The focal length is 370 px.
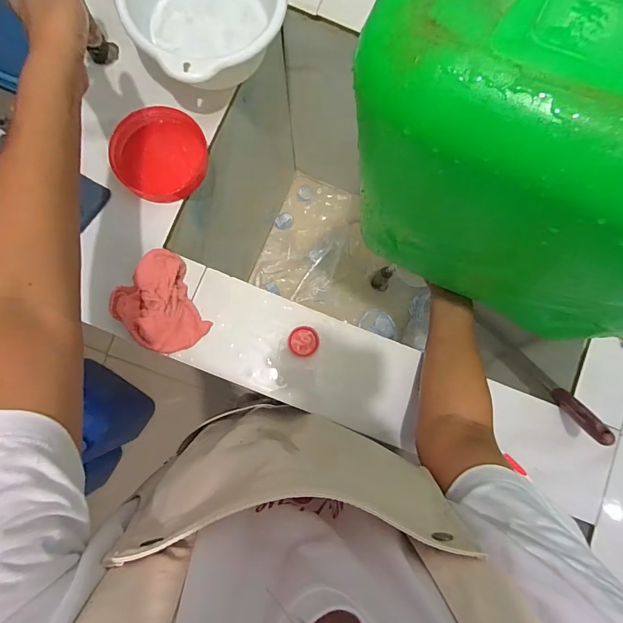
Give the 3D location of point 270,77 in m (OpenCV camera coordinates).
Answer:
(-0.069, -0.388, 0.641)

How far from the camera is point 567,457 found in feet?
1.621

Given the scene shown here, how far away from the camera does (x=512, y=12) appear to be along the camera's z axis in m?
0.193

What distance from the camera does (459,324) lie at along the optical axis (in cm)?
47.6

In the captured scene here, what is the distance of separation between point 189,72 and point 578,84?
0.426 m

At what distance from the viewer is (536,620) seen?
7.36 inches

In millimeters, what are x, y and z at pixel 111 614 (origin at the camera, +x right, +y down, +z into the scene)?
(-91, 138, 161)

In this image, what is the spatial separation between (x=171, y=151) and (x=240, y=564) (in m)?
0.494

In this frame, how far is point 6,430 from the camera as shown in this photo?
0.186 meters

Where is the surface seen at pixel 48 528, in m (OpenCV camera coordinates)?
(-0.125, 0.103, 0.170)

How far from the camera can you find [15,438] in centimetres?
18.3

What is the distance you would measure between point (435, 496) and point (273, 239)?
0.761m

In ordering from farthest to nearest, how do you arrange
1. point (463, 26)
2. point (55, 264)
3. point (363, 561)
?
point (55, 264) > point (363, 561) > point (463, 26)

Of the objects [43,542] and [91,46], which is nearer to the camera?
[43,542]

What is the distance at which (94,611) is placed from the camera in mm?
158

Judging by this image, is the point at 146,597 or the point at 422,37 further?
the point at 422,37

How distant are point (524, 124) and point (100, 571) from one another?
310 mm

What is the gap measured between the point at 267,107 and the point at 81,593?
0.702 metres

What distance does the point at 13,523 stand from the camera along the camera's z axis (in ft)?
0.520

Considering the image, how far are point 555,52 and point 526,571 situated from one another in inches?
10.75

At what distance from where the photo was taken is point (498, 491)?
0.905 ft

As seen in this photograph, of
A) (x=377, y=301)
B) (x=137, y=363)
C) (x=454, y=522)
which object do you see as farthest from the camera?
(x=137, y=363)

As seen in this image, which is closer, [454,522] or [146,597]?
[146,597]
